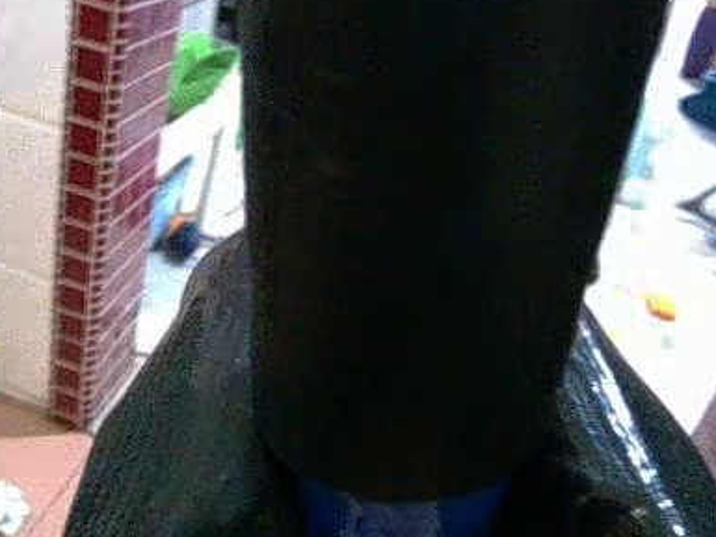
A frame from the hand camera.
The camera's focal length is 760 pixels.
**Question:** Estimate the distance from the camera to the surface at column 157, row 136. (in millimeters)
**Answer:** 998

**Question:** what's the real distance the surface at column 103, row 366 to the surface at column 45, row 205
(in millimeters)
**Answer:** 271

**Question:** how far away is the surface at column 17, row 502 from the camera in this shot
(in millimeters)
**Answer:** 978

**Question:** Estimate how far from the lens the surface at column 653, row 445 is. (in millimeters)
**Answer:** 64

**Question:** How far is the surface at column 140, row 253 from me, looking through this camera in millimeters?
**Answer:** 1085

**Question:** Quick one: depth of the surface at column 45, row 205 in millimeters?
**Answer:** 937

